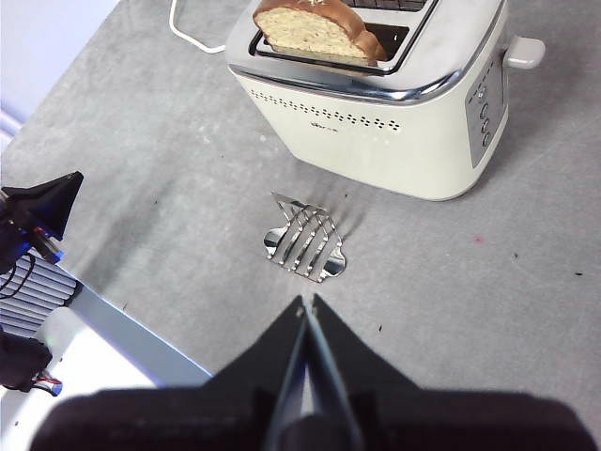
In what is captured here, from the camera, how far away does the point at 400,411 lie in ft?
0.18

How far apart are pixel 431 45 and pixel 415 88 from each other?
1.55 inches

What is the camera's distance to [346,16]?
1.059 ft

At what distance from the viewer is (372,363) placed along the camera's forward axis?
0.09 meters

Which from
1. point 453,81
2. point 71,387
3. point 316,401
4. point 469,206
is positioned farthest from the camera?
point 71,387

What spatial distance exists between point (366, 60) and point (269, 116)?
0.16 m

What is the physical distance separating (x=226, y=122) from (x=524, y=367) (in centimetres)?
52.1

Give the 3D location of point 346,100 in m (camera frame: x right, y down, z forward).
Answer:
(0.032, -0.103, 0.352)

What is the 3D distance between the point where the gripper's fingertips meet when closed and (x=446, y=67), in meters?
0.26

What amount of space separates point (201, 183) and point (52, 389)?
341 mm

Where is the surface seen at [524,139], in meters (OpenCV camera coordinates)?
(0.235, -0.092, 0.462)

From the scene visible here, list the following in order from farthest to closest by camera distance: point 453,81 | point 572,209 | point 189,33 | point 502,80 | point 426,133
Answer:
1. point 189,33
2. point 572,209
3. point 502,80
4. point 426,133
5. point 453,81

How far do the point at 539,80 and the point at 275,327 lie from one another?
0.51 meters

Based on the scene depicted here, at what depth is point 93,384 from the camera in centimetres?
54.7

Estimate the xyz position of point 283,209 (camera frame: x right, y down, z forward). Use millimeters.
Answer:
(-31, -18, 532)

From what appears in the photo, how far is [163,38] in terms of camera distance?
2.793 ft

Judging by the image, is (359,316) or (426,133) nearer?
(426,133)

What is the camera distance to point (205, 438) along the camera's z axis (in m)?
0.05

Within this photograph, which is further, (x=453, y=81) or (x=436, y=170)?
(x=436, y=170)

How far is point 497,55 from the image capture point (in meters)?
0.35

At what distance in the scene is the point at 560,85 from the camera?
0.47m

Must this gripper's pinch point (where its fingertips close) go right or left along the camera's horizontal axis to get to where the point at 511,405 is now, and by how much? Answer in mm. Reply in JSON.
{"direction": "right", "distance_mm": 26}

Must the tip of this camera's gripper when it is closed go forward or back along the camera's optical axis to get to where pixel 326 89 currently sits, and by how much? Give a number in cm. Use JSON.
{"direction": "forward", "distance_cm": 23.4}

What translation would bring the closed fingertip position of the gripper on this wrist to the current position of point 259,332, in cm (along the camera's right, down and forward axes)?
(-5.7, 9.5, 36.5)

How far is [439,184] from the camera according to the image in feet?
1.39

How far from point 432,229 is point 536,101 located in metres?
0.19
